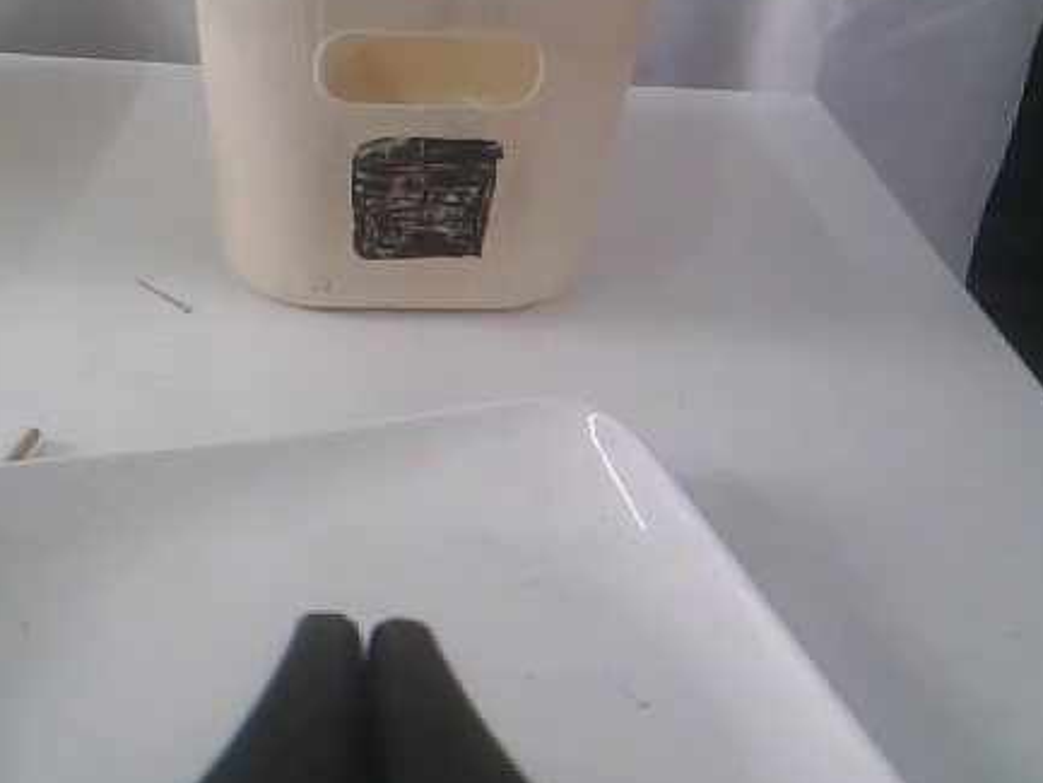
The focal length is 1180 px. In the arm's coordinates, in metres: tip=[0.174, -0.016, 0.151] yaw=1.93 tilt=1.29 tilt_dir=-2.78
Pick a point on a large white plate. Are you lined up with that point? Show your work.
Large white plate: at (560, 550)
Going straight down, the gripper lands: below the image
Offset right in the image ≈ 0.066 m
Offset up in the image ≈ 0.195 m
Image right, in the arm's axes = (cos(yaw), sin(yaw)) = (cos(1.93), sin(1.93)) = (-0.352, 0.936)
Image up, in the arm's axes = (-sin(yaw), cos(yaw)) = (-0.936, -0.352)
Move = offset right · image right + offset up · image up = 0.066 · (-0.352, 0.936) + 0.195 · (-0.936, -0.352) = (-0.206, -0.007) m
Goal = tip + move = (0.174, -0.016) + (-0.206, -0.007) = (-0.032, -0.023) m
Length of the move = √((-0.206)² + (-0.007)²) = 0.206 m
Lined up (within 0.02 m)? 0.206 ≥ 0.02, so no
